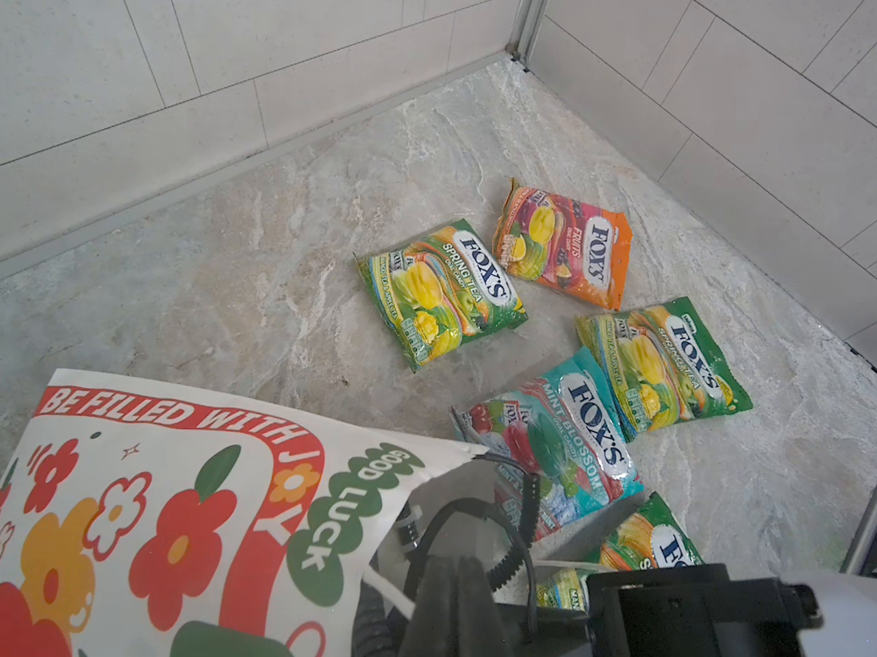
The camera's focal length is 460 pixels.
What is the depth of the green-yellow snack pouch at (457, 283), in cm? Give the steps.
Real span ≈ 13.9 cm
Edges: (383, 317), (499, 265)
Span in the image = sqrt((499 - 383)^2 + (317 - 265)^2) = 127 px
Depth = focal length * real span / span in the image = 460 * 13.9 / 127 = 50.3 cm
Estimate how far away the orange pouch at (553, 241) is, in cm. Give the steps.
Real span ≈ 16.3 cm
Edges: (498, 224), (627, 265)
Span in the image = sqrt((627 - 498)^2 + (265 - 224)^2) = 135 px
Depth = focal length * real span / span in the image = 460 * 16.3 / 135 = 55.5 cm
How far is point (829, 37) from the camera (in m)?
0.511
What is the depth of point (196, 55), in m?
0.455
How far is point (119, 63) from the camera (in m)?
0.415
